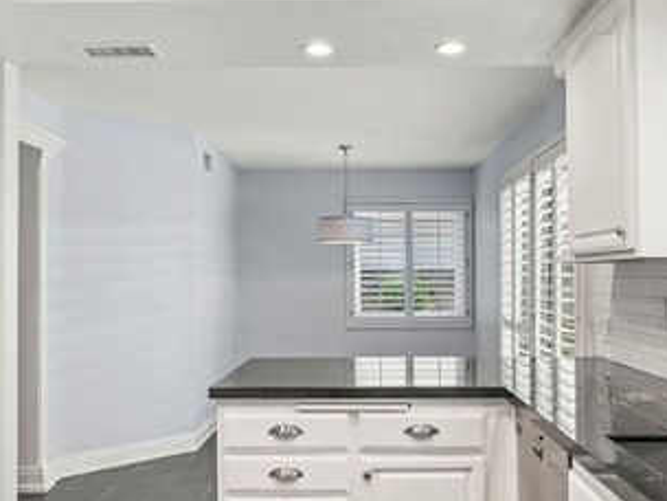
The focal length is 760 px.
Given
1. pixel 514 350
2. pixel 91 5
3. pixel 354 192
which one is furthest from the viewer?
pixel 354 192

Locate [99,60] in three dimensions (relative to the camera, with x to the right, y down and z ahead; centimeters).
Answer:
(-102, -82, 345)

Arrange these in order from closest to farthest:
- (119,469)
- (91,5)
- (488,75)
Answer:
(91,5), (488,75), (119,469)

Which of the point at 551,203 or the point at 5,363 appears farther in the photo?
the point at 551,203

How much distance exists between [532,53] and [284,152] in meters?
4.21

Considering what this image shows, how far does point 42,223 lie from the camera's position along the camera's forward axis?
5.05 metres

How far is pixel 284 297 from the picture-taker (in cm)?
832

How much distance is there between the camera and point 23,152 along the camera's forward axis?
5002 mm

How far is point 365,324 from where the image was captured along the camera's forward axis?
8.34 metres

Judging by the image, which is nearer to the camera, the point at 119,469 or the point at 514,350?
the point at 119,469

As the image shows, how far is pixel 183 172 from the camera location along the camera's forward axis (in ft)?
19.9

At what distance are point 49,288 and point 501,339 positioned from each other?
153 inches

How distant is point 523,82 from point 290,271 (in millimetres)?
4210

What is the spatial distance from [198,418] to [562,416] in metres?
4.53

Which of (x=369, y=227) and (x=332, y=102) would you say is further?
(x=369, y=227)

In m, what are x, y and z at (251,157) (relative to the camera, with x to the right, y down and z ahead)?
(-0.79, -0.90, 7.54)

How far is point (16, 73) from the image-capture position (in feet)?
12.0

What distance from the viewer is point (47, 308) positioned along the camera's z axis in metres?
5.10

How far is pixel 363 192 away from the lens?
8401 millimetres

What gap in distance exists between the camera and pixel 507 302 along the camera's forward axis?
660 cm

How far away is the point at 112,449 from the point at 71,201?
178cm

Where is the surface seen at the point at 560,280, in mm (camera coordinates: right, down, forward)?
(1374, 182, 4562)

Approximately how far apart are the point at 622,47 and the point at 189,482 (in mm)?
3840
